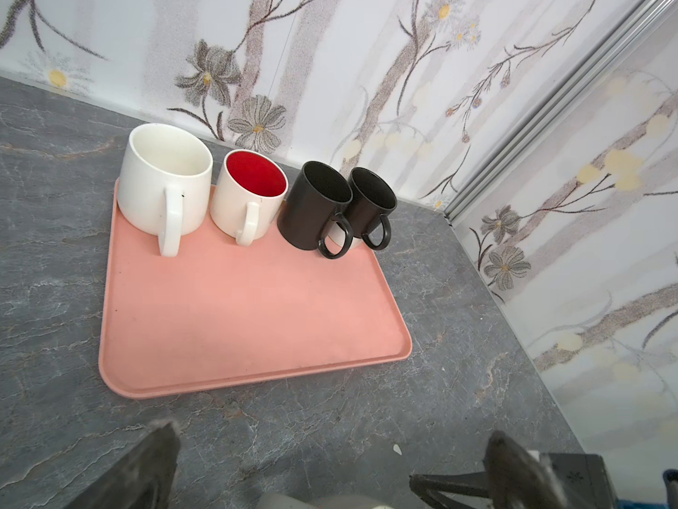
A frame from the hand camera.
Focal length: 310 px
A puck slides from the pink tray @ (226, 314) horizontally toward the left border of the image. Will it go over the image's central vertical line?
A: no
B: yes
A
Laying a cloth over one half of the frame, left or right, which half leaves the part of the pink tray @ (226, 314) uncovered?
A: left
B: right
B
